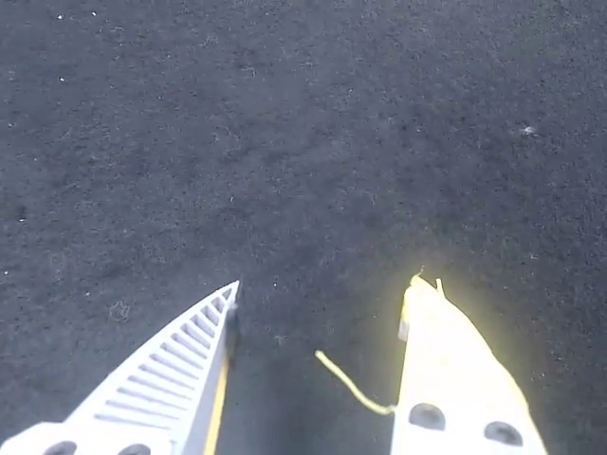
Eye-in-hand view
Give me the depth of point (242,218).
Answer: The camera is 8.1 inches from point (242,218).
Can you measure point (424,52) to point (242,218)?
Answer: Just about 6.5 inches.
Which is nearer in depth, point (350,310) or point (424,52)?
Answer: Point (350,310) is in front.
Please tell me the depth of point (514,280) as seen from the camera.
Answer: The depth is 8.6 inches.
